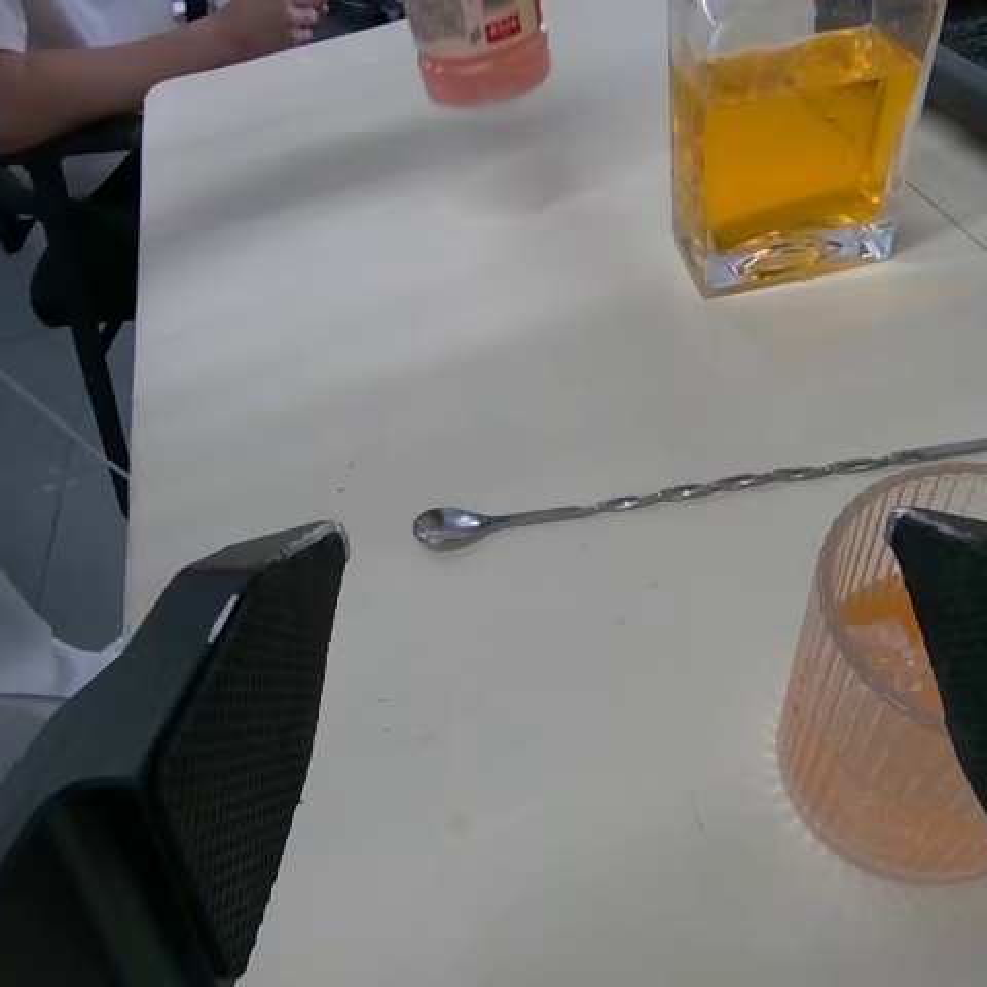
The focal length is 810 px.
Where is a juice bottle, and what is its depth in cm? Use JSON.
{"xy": [482, 46], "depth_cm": 35.4}
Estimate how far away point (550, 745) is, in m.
0.243
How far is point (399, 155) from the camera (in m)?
0.469
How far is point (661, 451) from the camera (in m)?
0.309
